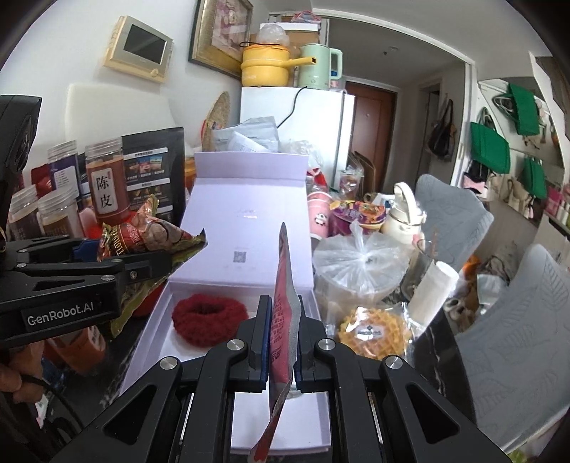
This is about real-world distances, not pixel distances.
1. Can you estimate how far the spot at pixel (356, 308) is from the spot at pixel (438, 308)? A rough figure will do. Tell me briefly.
About 140mm.
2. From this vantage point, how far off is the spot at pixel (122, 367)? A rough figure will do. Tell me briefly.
About 211mm from the camera.
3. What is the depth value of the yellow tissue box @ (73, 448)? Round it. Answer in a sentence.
I can't answer that: there isn't a yellow tissue box in the photo.
